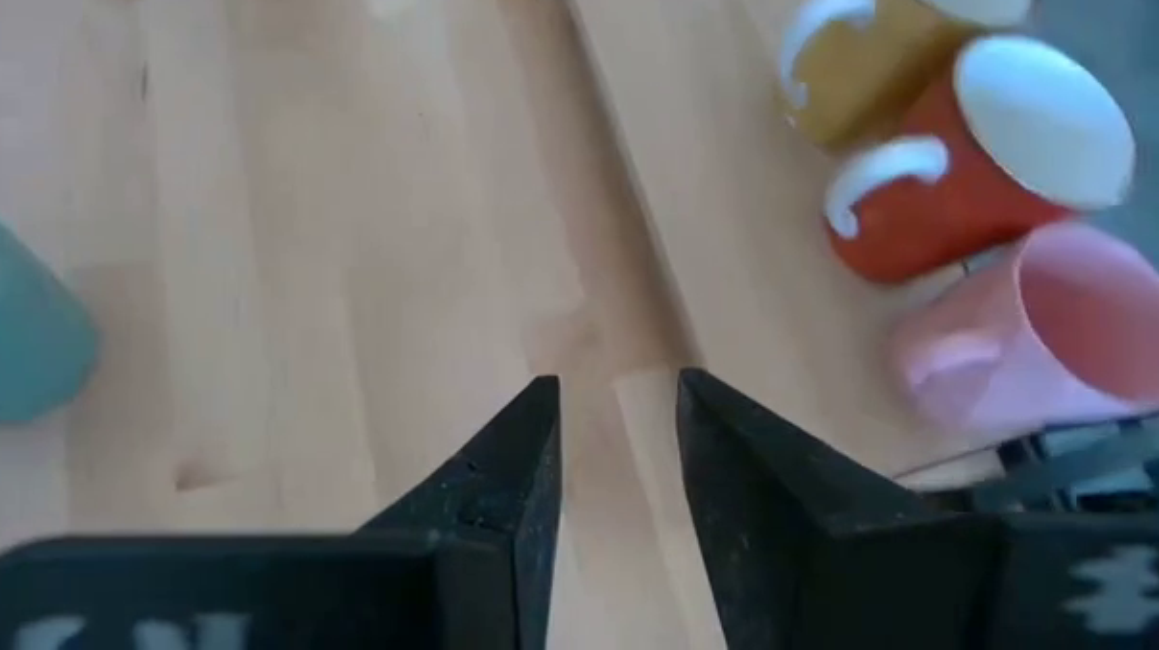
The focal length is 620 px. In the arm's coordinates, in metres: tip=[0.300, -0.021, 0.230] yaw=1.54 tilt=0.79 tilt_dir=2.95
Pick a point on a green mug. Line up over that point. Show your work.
Green mug: pixel (20, 336)
Going straight down, the gripper lands at: (503, 526)
Offset right in the picture ≈ -0.209 m
Offset up in the picture ≈ 0.065 m
Picture right, in the arm's axes = (cos(yaw), sin(yaw)) = (cos(1.54), sin(1.54)) = (0.031, 1.000)
Picture up, in the arm's axes = (-sin(yaw), cos(yaw)) = (-1.000, 0.031)
Move = offset right × picture right + offset up × picture up = -0.209 × (0.031, 1.000) + 0.065 × (-1.000, 0.031) = (-0.071, -0.207) m
Goal = tip + move = (0.300, -0.021) + (-0.071, -0.207) = (0.229, -0.228) m
Length of the move = √((-0.071)² + (-0.207)²) = 0.219 m
Lined up before the move (within 0.02 m)? 0.219 ≥ 0.02, so no
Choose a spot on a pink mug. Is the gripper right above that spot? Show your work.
Pink mug: pixel (1035, 351)
Going straight down, the gripper lands at: (503, 526)
Offset right in the picture ≈ 0.217 m
Offset up in the picture ≈ 0.063 m
Picture right, in the arm's axes = (cos(yaw), sin(yaw)) = (cos(1.54), sin(1.54)) = (0.031, 1.000)
Picture up, in the arm's axes = (-sin(yaw), cos(yaw)) = (-1.000, 0.031)
Move = offset right × picture right + offset up × picture up = 0.217 × (0.031, 1.000) + 0.063 × (-1.000, 0.031) = (-0.056, 0.219) m
Goal = tip + move = (0.300, -0.021) + (-0.056, 0.219) = (0.244, 0.198) m
Length of the move = √((-0.056)² + 0.219²) = 0.226 m
Lined up (within 0.02 m)? 0.226 ≥ 0.02, so no
